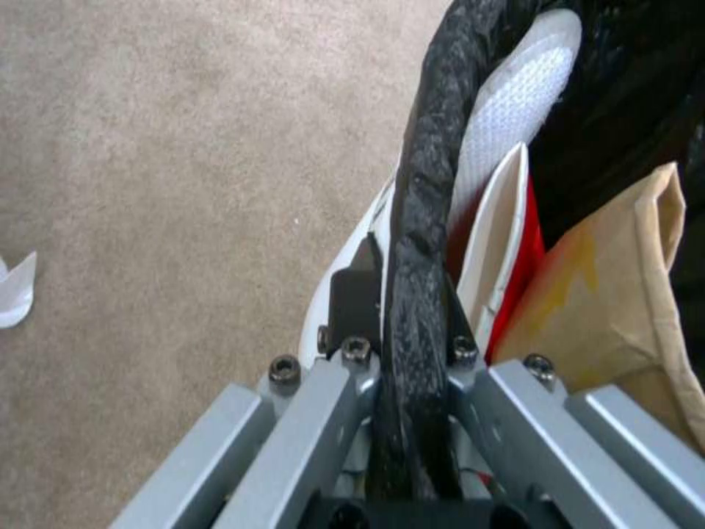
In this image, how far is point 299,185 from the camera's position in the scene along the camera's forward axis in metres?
0.570

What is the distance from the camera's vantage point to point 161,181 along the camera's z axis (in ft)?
1.654

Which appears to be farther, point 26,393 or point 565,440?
point 26,393

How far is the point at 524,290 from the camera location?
0.551ft

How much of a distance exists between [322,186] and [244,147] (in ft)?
0.432

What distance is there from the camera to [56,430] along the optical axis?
1.189ft

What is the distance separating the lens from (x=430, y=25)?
87.5 cm

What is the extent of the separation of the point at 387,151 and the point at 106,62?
468 mm

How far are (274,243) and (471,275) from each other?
400mm

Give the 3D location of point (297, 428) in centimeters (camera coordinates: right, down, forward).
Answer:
(-1.1, 2.5, 7.3)

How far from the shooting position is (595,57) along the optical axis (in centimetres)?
16.2

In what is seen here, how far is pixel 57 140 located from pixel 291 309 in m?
0.362

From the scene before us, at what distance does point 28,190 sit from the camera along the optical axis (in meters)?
0.446

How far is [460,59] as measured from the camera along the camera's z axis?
10.7cm

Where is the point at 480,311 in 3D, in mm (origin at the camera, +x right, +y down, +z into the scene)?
(55, 14, 149)

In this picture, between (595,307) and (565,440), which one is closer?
(565,440)

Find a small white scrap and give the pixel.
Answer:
(15, 286)

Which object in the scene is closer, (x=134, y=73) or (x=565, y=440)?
(x=565, y=440)
